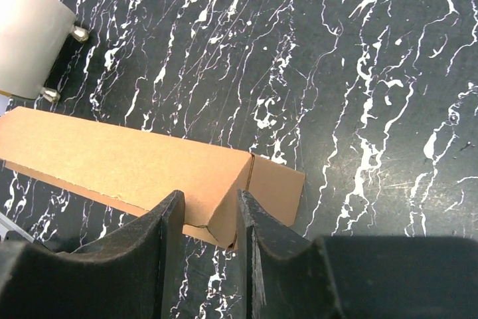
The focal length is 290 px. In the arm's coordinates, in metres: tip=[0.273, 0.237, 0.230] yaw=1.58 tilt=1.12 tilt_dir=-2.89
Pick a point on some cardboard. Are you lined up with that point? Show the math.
Cardboard: at (122, 165)
Where the gripper would land, going straight down: (212, 197)
Offset right in the picture ~ -0.066 m
Offset up in the picture ~ 0.023 m
Picture right, in the arm's axes = (cos(yaw), sin(yaw)) = (cos(1.58), sin(1.58)) = (-0.009, 1.000)
Picture up, in the arm's axes = (-sin(yaw), cos(yaw)) = (-1.000, -0.009)
Move = offset right * picture right + offset up * picture up = -0.066 * (-0.009, 1.000) + 0.023 * (-1.000, -0.009) = (-0.022, -0.066) m
Target = tip + move = (0.273, 0.237) + (-0.022, -0.066) = (0.251, 0.171) m
Length of the move = sqrt((-0.022)**2 + (-0.066)**2) = 0.070 m
Lined up (within 0.02 m)? 0.070 >= 0.02, so no
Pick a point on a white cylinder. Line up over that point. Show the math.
White cylinder: at (4, 36)
Where the gripper would land, going straight down: (212, 197)
Offset right in the picture ~ -0.368 m
Offset up in the picture ~ 0.245 m
Picture right, in the arm's axes = (cos(yaw), sin(yaw)) = (cos(1.58), sin(1.58)) = (-0.009, 1.000)
Picture up, in the arm's axes = (-sin(yaw), cos(yaw)) = (-1.000, -0.009)
Move = offset right * picture right + offset up * picture up = -0.368 * (-0.009, 1.000) + 0.245 * (-1.000, -0.009) = (-0.242, -0.370) m
Target = tip + move = (0.273, 0.237) + (-0.242, -0.370) = (0.031, -0.133) m
Length of the move = sqrt((-0.242)**2 + (-0.370)**2) = 0.442 m
Lined up to begin with (within 0.02 m)? 0.442 >= 0.02, so no
